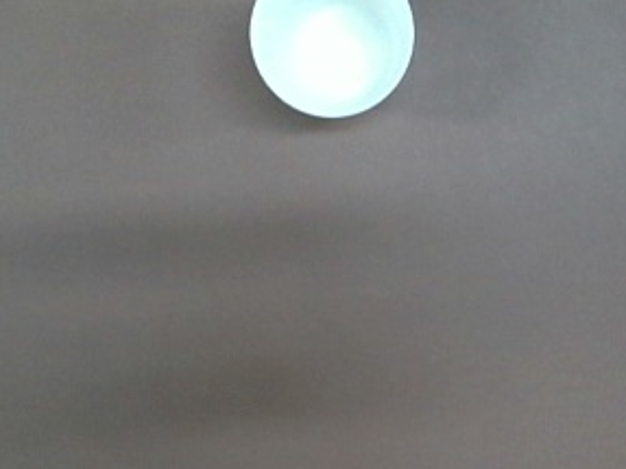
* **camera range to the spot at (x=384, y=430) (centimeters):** 49.6
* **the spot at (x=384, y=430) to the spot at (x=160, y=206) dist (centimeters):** 18.6
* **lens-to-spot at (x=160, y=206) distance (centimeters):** 49.6
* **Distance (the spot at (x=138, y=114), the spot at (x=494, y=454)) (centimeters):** 28.6
